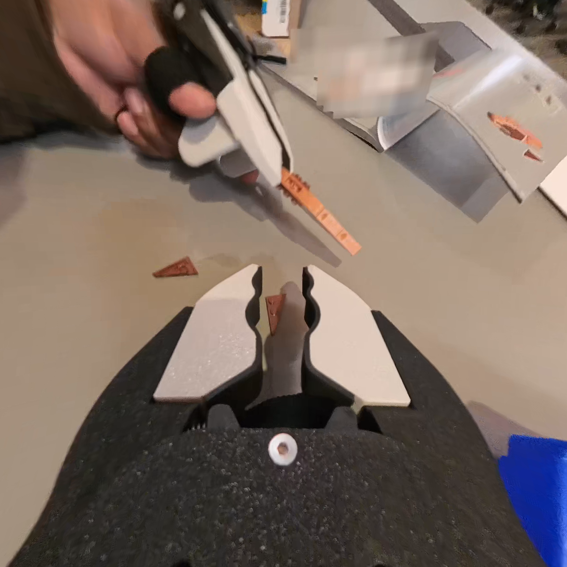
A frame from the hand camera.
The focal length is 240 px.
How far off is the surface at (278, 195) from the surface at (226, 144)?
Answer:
7.7 cm
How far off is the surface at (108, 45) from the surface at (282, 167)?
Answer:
12.0 cm
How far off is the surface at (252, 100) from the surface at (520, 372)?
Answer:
25.5 cm
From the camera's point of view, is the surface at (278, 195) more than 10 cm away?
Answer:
yep
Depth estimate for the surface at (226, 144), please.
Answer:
Depth: 14.6 cm.
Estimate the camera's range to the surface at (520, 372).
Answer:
Close to 17.1 cm.
